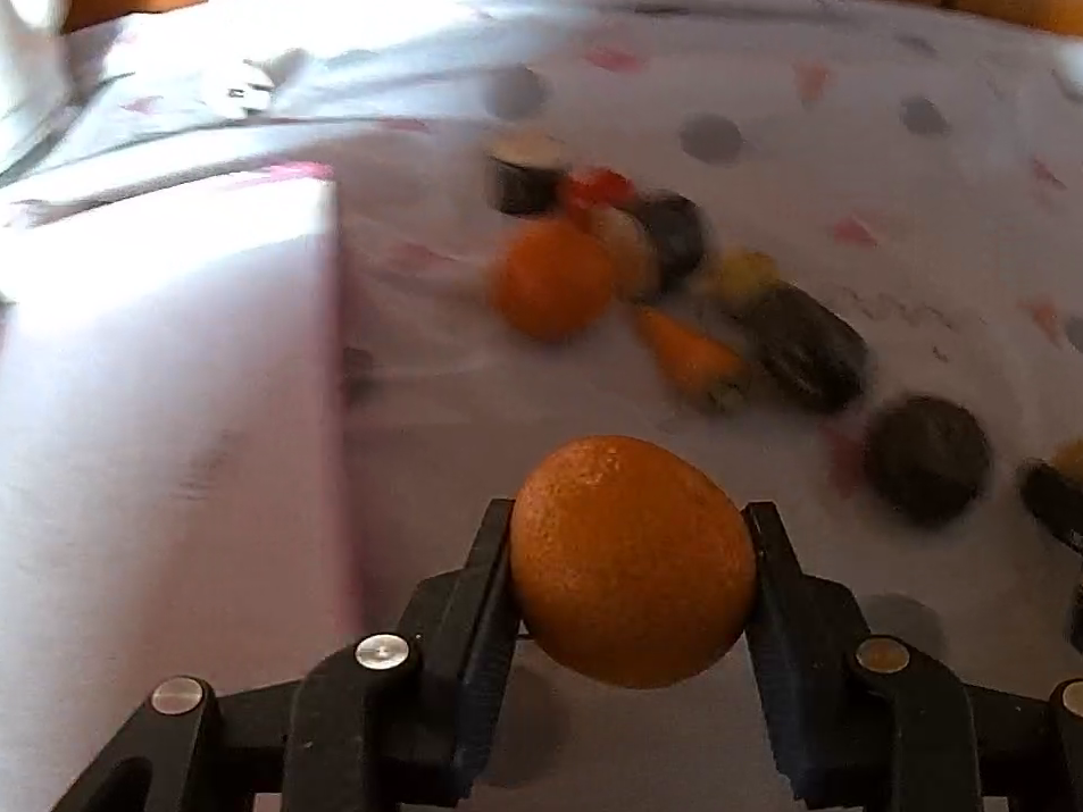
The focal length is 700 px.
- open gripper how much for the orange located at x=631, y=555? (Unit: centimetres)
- 3.5 cm
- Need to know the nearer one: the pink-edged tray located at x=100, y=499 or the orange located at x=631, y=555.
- The orange
